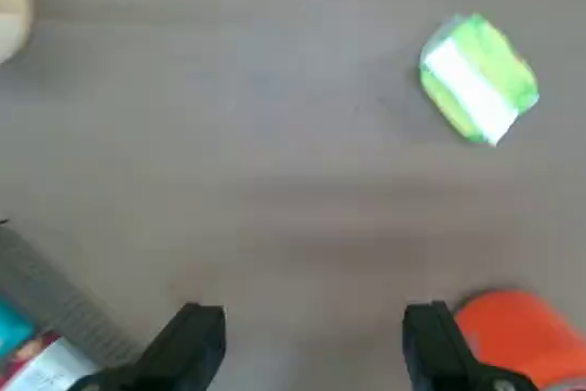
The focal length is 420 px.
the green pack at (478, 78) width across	15 centimeters
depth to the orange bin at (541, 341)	46 centimeters
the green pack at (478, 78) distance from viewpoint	50 centimeters
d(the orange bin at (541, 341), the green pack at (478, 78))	31 centimeters
